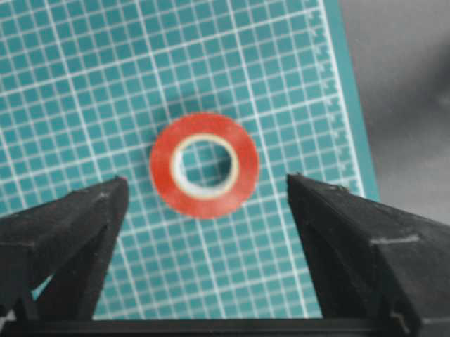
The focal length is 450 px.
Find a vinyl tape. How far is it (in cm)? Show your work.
Position in the image: (194, 200)
Endpoints: (152, 177), (257, 153)
Size in pixels = √((257 − 152)² + (177 − 153)²) = 108 px
Real size ≈ 6.0 cm
Distance = focal length × real size / size in pixels = 450 × 6.0 / 108 = 25.0 cm
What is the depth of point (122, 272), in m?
0.285
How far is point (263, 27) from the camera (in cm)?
25.7
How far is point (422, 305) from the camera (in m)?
0.068
